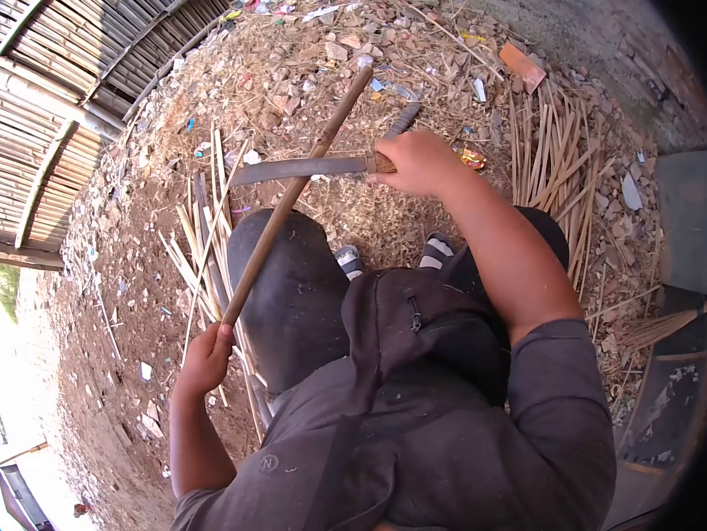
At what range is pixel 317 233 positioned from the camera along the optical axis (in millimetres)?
442

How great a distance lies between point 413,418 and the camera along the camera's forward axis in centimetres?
24.6

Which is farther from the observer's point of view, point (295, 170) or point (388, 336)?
point (295, 170)

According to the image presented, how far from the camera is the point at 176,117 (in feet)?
3.090

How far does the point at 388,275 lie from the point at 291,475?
262mm

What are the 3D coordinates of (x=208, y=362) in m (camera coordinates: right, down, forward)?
(-0.203, 0.139, 0.330)

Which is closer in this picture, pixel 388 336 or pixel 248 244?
pixel 388 336

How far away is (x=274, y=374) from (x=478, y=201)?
40.1 cm

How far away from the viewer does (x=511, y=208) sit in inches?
11.35

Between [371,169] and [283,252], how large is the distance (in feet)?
0.591

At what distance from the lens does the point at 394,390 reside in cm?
27.9

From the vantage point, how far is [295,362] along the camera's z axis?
0.405 m

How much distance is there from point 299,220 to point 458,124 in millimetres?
714

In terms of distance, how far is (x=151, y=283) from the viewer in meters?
0.887

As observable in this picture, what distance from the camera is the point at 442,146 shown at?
0.326 metres

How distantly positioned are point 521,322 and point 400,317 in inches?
5.93

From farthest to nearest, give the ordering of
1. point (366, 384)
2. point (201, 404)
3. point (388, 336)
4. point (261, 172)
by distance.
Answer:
point (261, 172), point (201, 404), point (388, 336), point (366, 384)

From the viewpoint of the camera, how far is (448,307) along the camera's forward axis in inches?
10.93

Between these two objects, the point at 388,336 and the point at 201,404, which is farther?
the point at 201,404

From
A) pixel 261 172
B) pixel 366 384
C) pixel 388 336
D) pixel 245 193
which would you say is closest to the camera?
pixel 366 384

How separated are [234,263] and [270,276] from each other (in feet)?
0.234

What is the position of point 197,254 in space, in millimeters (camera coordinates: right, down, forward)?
(-535, -38, 825)

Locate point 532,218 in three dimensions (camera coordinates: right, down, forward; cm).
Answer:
(25.1, -6.2, 31.5)
